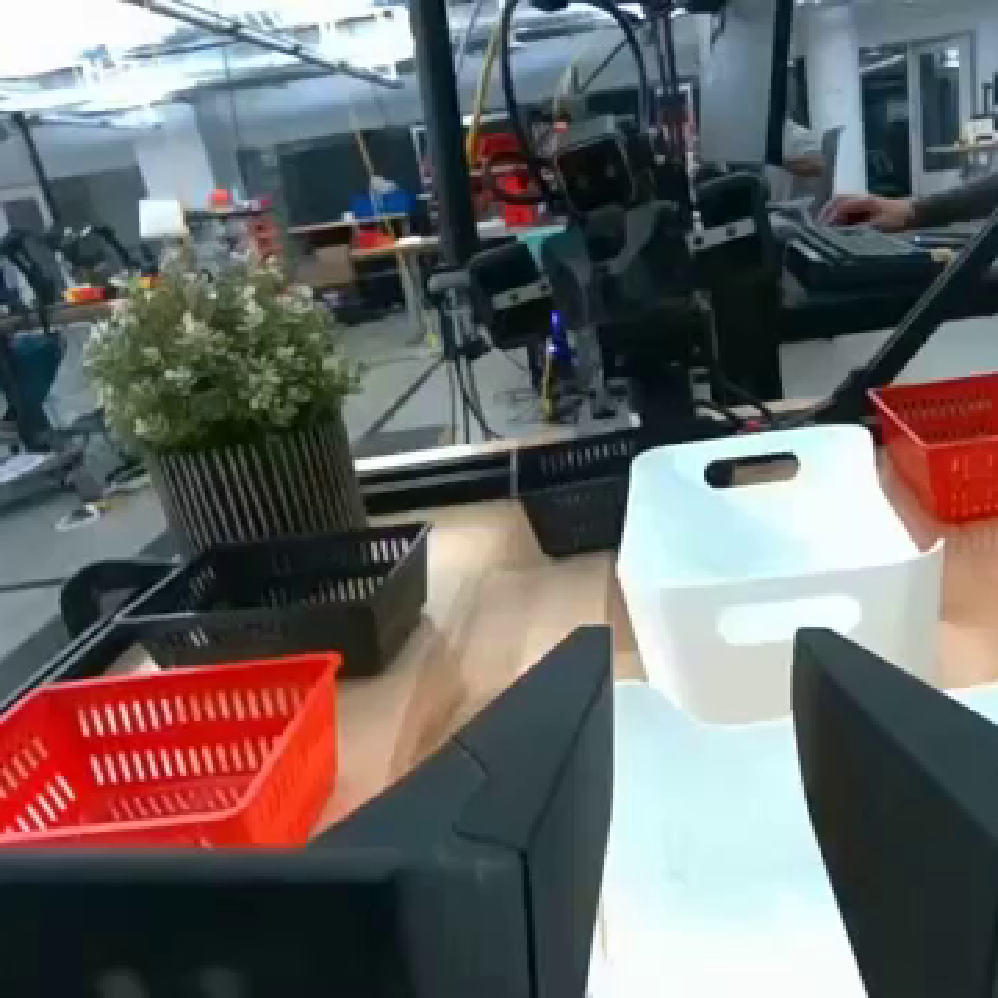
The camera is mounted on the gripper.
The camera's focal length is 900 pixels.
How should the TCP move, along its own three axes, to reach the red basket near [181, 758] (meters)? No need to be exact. 0.24 meters to the left, 0.23 meters down, 0.30 meters forward
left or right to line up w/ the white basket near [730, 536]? right
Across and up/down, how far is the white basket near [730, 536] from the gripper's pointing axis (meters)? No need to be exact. 0.05 meters to the right, 0.13 meters down
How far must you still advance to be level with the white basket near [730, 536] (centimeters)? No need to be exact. 37 centimeters
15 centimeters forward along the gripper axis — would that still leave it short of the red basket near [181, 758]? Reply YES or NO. YES
